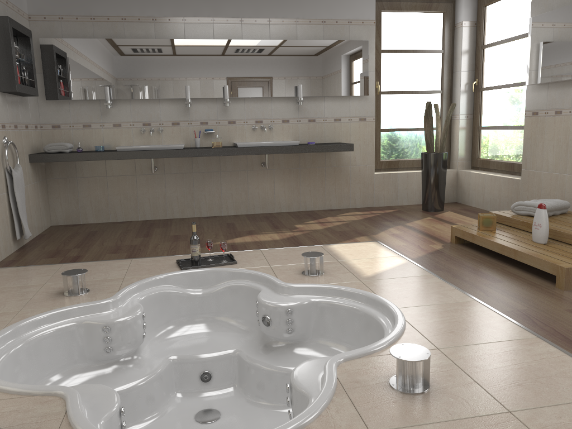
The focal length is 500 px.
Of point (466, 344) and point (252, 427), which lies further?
point (252, 427)

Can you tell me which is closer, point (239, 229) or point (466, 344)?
point (466, 344)

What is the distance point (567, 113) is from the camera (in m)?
4.27

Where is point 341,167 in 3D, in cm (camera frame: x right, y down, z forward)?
(65, -55, 579)

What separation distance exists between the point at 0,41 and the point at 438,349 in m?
3.98

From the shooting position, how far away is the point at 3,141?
4050 mm

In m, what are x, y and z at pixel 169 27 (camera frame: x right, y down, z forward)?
(-1.22, -1.96, 5.18)

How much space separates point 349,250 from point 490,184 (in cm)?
239

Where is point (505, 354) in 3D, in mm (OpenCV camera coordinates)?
(927, 594, 2093)

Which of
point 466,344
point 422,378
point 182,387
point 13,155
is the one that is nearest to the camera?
point 422,378

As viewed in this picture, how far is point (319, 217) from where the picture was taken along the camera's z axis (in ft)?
17.6

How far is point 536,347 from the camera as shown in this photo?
2158 millimetres

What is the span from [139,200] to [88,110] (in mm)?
1066

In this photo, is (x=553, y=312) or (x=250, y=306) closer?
(x=553, y=312)

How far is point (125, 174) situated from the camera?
210 inches

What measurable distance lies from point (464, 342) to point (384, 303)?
0.55 metres

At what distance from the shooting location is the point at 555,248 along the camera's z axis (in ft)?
10.7

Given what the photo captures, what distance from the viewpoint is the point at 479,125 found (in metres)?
5.90

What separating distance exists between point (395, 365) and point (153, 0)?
4.56 meters

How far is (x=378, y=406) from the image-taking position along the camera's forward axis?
173 cm

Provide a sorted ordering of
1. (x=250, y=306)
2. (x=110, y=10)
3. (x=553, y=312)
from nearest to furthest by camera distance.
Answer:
(x=553, y=312), (x=250, y=306), (x=110, y=10)

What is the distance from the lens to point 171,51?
5.14 metres

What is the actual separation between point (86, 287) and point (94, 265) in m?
0.54
